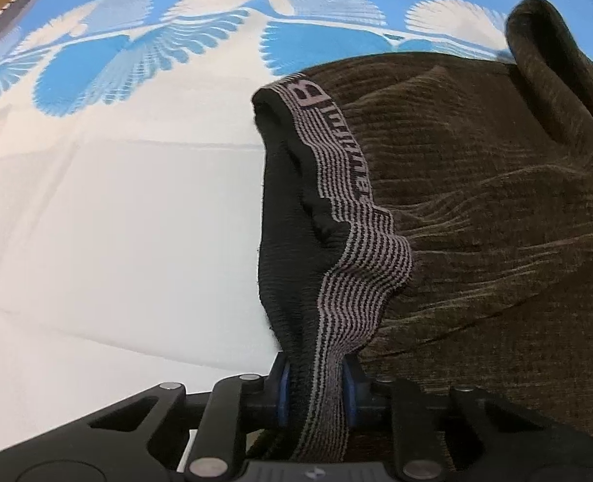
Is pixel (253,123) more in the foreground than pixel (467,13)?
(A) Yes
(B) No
(A) Yes

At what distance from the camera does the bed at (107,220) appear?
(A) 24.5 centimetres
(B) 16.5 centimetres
(A) 24.5 centimetres

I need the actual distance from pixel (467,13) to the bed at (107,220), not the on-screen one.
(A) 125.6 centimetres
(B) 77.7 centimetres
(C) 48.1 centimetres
(C) 48.1 centimetres

